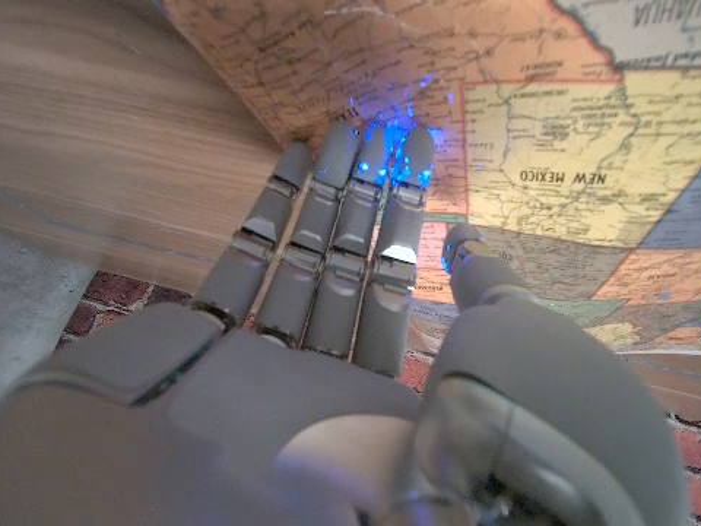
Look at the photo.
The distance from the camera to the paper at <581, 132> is 115 millimeters.
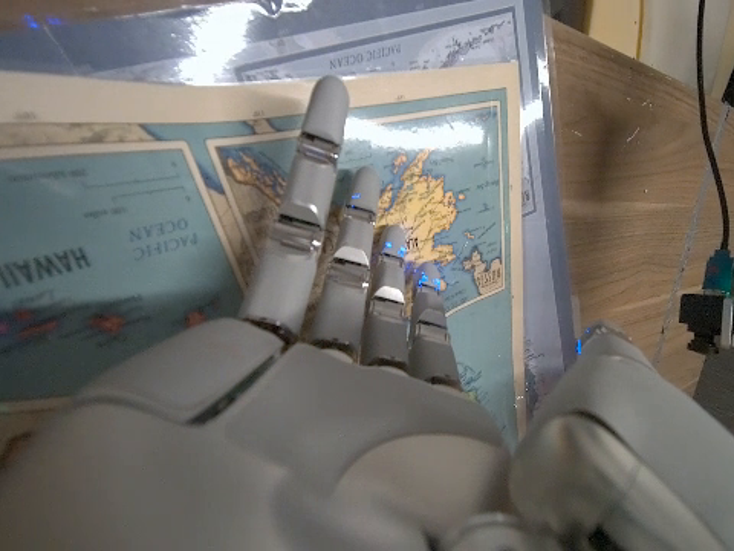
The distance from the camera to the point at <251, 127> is 139 millimeters.
